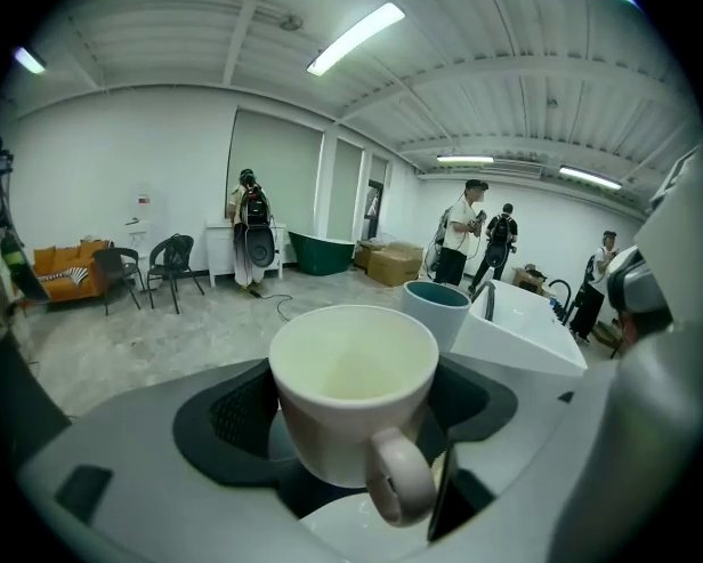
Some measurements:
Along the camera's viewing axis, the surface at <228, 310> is 146.3 centimeters out.
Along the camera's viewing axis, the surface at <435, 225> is 430.0 centimeters out.
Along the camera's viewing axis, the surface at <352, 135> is 270.9 centimeters out.
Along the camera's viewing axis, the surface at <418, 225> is 466.6 centimeters out.
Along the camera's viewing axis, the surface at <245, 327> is 131.0 centimeters out.
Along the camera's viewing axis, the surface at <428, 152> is 317.2 centimeters out.
